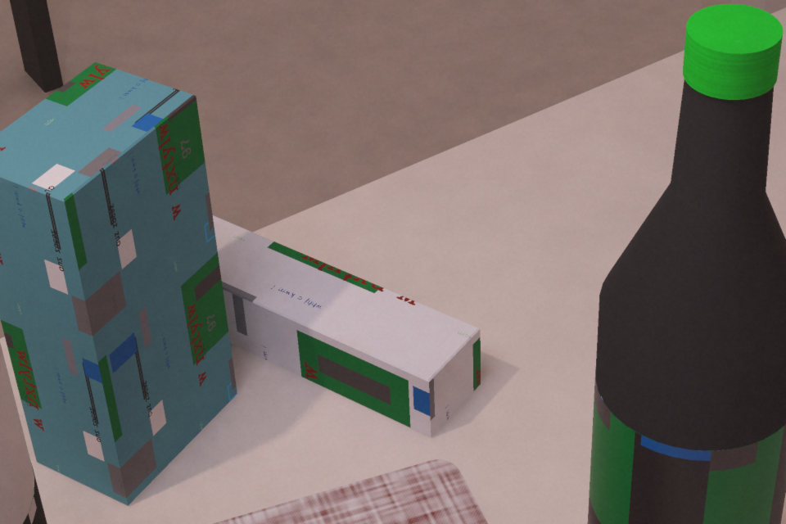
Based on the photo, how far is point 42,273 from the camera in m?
0.704

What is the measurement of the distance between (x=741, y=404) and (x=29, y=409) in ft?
1.174

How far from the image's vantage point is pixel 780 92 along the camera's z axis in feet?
3.365

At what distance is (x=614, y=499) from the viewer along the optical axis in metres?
0.626

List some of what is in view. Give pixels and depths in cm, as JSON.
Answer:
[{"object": "box", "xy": [111, 279], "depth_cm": 70.9}]

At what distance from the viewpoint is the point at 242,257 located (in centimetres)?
85.9

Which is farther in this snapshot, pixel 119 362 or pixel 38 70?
pixel 38 70

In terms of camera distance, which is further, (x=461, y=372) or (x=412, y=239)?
(x=412, y=239)

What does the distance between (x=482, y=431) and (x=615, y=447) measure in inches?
7.96

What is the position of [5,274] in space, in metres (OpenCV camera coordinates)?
(-0.169, 0.006, 0.721)

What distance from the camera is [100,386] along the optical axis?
73.0 cm

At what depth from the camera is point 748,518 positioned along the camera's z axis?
24.21 inches

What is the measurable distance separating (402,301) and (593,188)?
0.182 meters

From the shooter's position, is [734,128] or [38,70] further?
[38,70]

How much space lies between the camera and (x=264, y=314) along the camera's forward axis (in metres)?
0.831

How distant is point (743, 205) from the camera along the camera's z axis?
0.546 metres

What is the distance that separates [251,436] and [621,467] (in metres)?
0.252

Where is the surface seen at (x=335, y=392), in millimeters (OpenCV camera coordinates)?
(-29, 66, 834)
